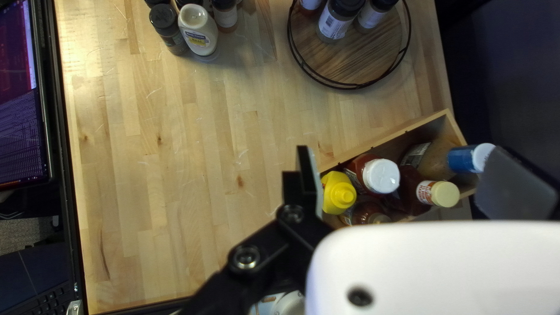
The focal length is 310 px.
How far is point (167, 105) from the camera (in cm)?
59.2
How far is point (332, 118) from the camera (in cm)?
61.8
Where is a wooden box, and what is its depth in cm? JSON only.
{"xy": [432, 128], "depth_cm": 54.7}
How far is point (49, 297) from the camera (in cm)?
72.8
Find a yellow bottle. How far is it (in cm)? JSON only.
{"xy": [339, 199], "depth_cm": 45.7}
